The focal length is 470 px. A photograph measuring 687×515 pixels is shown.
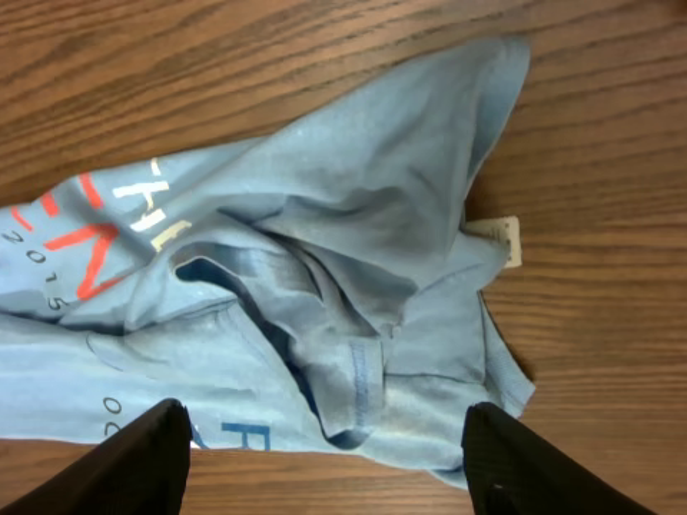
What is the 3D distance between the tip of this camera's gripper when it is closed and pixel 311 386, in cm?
15.5

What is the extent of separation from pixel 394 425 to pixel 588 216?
0.494ft

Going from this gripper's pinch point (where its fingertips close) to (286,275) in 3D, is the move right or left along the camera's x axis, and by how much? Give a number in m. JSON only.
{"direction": "left", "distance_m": 0.022}

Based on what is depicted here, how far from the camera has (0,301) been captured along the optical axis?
29.1cm

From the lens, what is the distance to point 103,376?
298mm

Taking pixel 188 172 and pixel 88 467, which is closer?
pixel 88 467

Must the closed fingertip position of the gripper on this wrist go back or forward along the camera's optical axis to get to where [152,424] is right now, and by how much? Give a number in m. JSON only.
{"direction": "back", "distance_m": 0.018}

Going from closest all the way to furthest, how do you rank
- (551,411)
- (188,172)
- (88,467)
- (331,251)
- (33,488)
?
(88,467)
(331,251)
(188,172)
(551,411)
(33,488)

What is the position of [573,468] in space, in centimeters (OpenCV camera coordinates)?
(3.2, 3.0, 6.6)

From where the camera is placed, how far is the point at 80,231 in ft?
0.829

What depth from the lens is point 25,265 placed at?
0.893 feet

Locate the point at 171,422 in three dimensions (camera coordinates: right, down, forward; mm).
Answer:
(-32, 30, 84)

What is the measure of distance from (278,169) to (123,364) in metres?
0.148

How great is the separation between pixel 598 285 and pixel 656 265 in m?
0.025

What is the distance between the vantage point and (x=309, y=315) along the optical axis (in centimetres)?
22.4

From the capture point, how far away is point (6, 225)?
260 mm

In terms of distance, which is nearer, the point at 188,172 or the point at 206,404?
the point at 188,172

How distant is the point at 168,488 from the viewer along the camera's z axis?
0.083m

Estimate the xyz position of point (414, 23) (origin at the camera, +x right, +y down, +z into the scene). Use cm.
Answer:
(3.0, -9.9, 19.6)

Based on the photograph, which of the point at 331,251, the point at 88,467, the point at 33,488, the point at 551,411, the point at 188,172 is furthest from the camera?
the point at 33,488

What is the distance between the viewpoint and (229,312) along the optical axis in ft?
0.741

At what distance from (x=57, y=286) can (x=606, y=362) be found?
0.313 meters

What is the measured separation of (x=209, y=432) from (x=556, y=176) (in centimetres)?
24.4

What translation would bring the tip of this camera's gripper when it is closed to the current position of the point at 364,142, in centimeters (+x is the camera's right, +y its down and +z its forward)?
(1.3, -8.5, 10.9)

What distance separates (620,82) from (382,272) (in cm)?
12.6

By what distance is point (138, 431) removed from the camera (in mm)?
75
